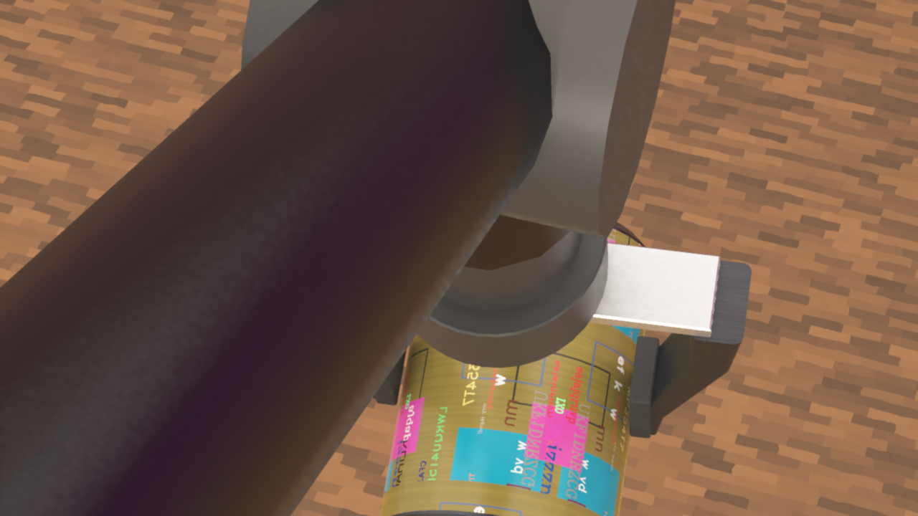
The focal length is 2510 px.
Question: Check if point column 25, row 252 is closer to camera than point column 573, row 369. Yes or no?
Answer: no

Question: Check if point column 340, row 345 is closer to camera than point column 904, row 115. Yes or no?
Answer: yes

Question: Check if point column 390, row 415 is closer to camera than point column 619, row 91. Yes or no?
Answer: no

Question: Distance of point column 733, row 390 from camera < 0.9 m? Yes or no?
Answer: no

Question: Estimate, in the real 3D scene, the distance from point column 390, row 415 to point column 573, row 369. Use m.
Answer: The estimated distance from point column 573, row 369 to point column 390, row 415 is 1.33 m.

